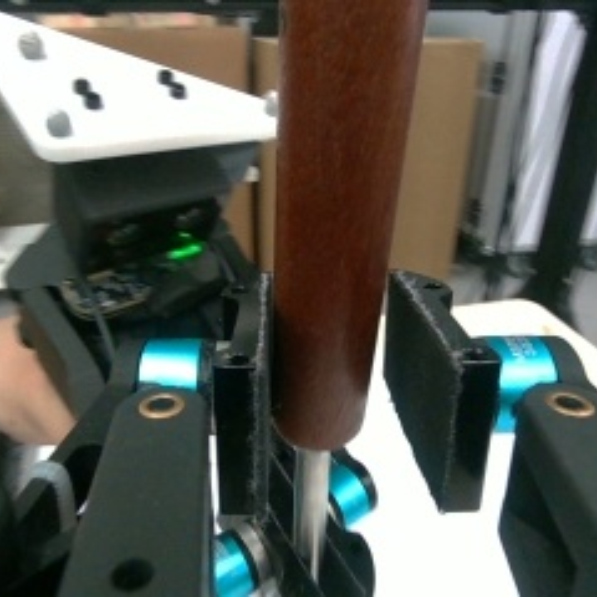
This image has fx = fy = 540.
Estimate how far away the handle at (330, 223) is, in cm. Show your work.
Real size: about 1.8 cm
Opposite edges: (277, 222), (392, 225)
Size in pixels = sqrt((392 - 277)^2 + (225 - 222)^2) = 115 px
Distance = focal length * real size / size in pixels = 540 * 1.8 / 115 = 8.5 cm
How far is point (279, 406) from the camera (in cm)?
9.8
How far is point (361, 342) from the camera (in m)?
0.091
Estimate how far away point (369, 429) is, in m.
0.478
